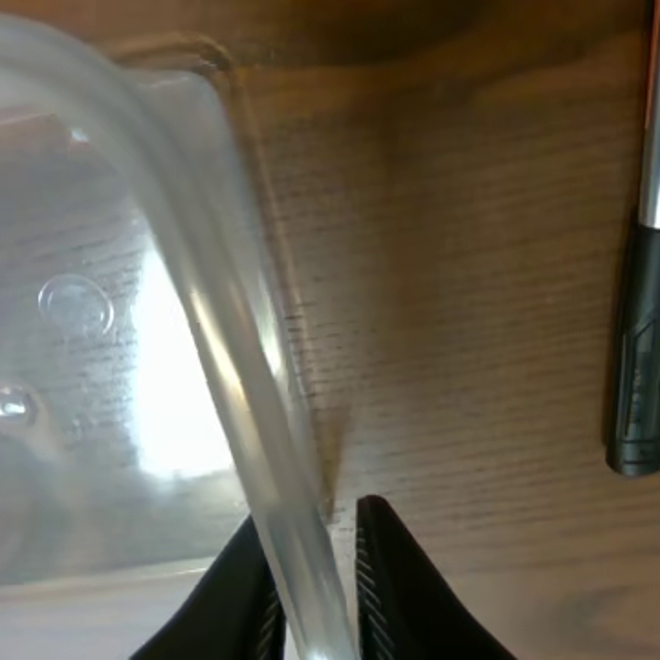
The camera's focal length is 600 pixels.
Counting only the direction the gripper points, the screwdriver at pixel (649, 296) is ahead of the jaw tips by 73 mm.
The off-center distance of the container at pixel (21, 418) from the gripper centerline is 89 mm left.
The camera is separated from the container at pixel (21, 418) by 181 mm.
